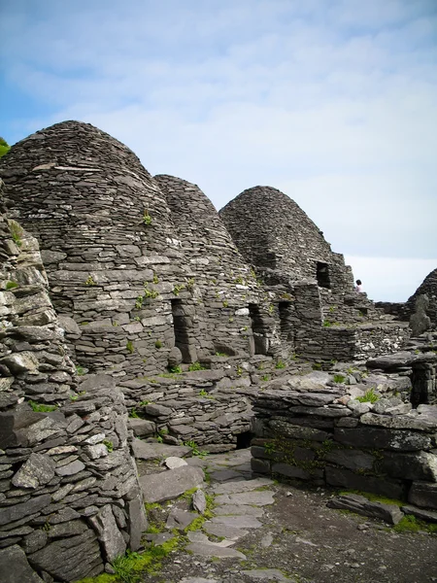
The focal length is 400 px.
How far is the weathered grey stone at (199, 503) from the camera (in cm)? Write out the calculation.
Opposite edges: (199, 489), (199, 513)
Actual span ≈ 32.8 cm
Span in pixels = 513 − 489 = 24 px
Distance from the camera = focal length × actual span ÷ span in pixels = 400 × 32.8 ÷ 24 = 546.7 cm
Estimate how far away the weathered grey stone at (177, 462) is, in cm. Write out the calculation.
Opposite edges: (164, 465), (185, 460)
Actual span ≈ 36.4 cm
Span in pixels = √((185 − 164)² + (465 − 460)²) = 22 px
Distance from the camera = focal length × actual span ÷ span in pixels = 400 × 36.4 ÷ 22 = 661.8 cm
